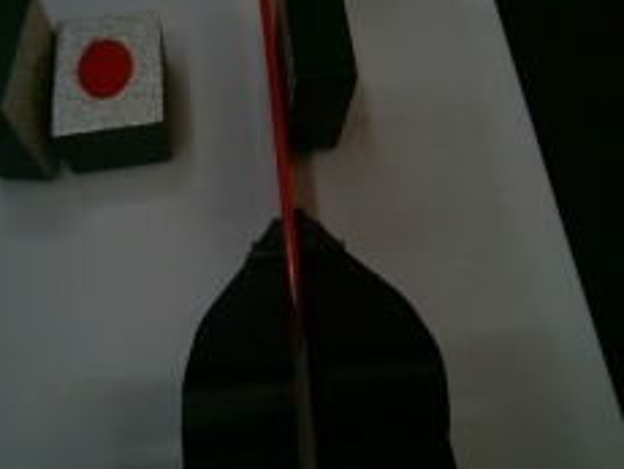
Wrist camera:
Would you mind estimating how wide the block located at column 112, row 98 is? Give it in inches. Tell me briefly. Answer: For the block located at column 112, row 98, the width is 1.2 in.
